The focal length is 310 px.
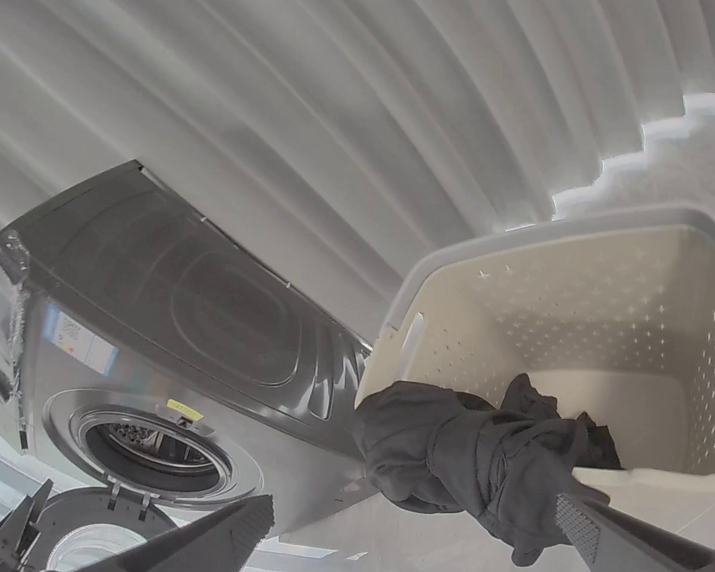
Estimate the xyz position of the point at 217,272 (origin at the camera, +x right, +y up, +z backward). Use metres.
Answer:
(-0.272, 0.031, -0.592)

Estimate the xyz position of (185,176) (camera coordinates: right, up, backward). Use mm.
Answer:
(-384, 249, -652)

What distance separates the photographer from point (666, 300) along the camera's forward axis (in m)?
0.26

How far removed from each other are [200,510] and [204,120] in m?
0.92

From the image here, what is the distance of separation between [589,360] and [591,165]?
2.001 ft

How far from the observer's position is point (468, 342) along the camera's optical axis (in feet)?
1.53

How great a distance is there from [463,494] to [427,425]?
0.07 meters

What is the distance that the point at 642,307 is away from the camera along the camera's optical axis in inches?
11.41

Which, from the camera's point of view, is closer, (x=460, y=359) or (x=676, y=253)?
(x=676, y=253)

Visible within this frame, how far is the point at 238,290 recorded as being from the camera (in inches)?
23.99

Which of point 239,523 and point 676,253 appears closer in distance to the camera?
point 239,523

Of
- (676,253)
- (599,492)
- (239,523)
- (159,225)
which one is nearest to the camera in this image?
(239,523)

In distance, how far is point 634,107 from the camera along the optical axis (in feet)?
1.97

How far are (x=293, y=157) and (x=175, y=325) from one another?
416mm

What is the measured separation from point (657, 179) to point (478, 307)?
716 mm

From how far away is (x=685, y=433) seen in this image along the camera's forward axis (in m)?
0.26

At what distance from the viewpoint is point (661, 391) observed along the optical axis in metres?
0.33

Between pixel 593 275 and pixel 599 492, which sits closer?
pixel 599 492

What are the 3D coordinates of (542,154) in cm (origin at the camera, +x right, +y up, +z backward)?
(46.7, 36.8, -70.5)

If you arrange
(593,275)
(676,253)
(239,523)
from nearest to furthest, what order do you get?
(239,523) → (676,253) → (593,275)

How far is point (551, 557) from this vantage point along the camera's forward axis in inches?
11.70

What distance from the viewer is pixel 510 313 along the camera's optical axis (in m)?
0.45

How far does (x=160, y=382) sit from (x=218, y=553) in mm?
396
